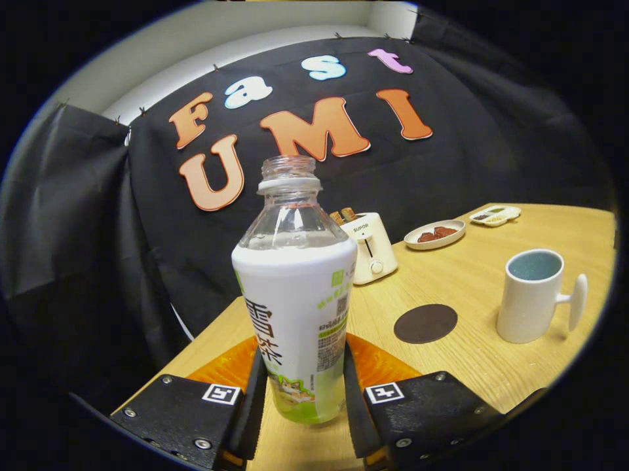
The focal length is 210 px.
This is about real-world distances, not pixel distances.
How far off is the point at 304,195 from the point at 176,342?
0.979 m

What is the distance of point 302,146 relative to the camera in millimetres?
696

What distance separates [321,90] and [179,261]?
1.009 m

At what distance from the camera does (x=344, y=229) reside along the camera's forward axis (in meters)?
0.451

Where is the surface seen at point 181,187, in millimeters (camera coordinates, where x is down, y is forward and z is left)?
(-240, 760, 554)

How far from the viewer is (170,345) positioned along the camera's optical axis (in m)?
0.630

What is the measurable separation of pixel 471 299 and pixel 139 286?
3.357ft

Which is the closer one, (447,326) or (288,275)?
(288,275)

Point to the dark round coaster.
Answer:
(425,323)

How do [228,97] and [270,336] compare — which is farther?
[228,97]

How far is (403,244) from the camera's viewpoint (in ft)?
1.980

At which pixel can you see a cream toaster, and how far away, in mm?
[373,247], 440 mm

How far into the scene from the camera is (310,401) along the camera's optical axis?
0.320 ft

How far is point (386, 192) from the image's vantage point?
69.6 cm

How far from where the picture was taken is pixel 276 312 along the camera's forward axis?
0.272 ft

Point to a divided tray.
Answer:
(494, 215)

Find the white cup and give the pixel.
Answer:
(532,296)

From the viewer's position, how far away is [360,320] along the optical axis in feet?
1.059

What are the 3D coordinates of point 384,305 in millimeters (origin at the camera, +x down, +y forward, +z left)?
(137, 338, -121)

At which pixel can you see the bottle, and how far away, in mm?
(296, 294), 79 mm

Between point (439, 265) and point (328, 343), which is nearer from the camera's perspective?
point (328, 343)

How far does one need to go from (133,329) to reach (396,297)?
0.919 metres

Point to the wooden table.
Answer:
(470, 366)
